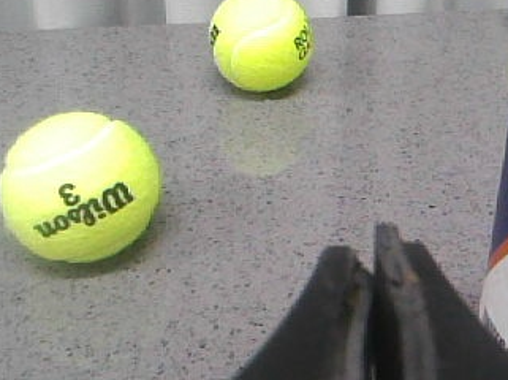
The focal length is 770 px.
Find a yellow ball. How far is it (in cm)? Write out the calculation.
Pixel: (81, 176)
Endpoints: (79, 111), (79, 262)
Size in the image = 262 − 111 = 151 px
Physical size ≈ 6.6 cm
Depth = focal length × physical size / size in the image = 770 × 6.6 / 151 = 33.7 cm
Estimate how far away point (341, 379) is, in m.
0.080
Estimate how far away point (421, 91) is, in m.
0.535
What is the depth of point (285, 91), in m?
0.527
